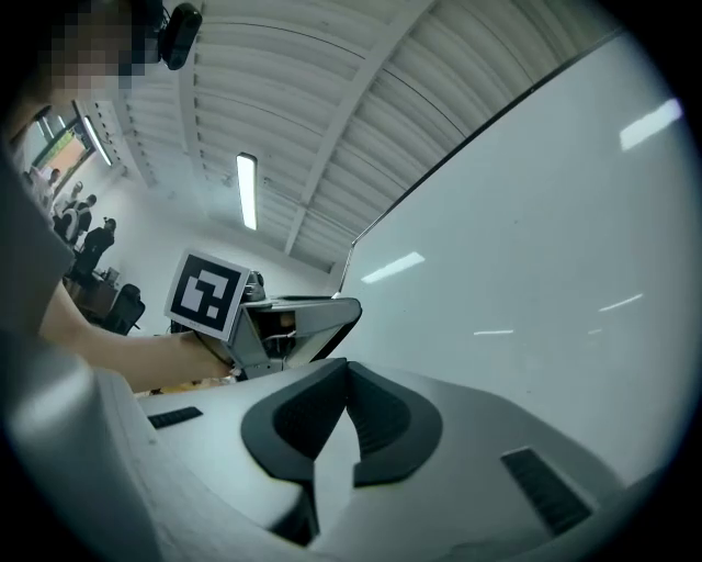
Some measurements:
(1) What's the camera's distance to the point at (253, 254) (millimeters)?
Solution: 2514
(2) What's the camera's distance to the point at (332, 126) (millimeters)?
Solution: 1052
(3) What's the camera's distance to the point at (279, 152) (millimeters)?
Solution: 1330
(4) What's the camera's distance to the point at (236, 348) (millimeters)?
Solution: 120
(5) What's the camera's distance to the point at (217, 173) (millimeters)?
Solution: 1621
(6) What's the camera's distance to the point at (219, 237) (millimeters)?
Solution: 2307
